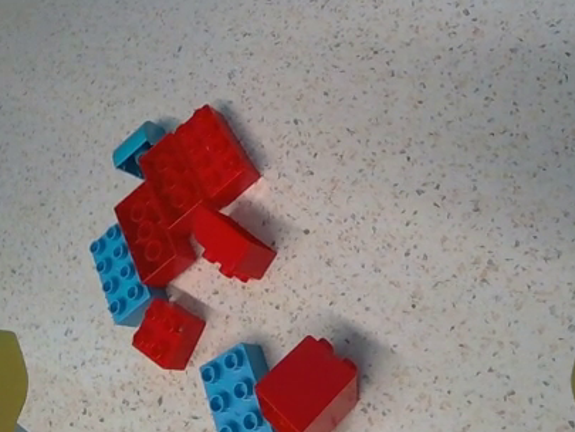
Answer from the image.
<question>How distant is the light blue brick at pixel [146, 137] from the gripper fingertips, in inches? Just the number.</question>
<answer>12.2</answer>
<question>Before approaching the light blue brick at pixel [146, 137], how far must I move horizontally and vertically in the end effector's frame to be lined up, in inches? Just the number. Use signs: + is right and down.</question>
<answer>[-3.9, 3.5]</answer>
